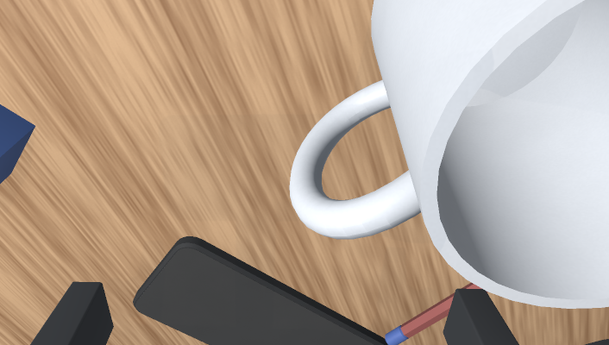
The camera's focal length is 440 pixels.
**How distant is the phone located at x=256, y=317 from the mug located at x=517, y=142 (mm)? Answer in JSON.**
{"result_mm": 167}

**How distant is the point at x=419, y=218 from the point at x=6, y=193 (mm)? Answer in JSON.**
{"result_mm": 205}

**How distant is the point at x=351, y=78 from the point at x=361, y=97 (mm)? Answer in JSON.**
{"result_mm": 27}

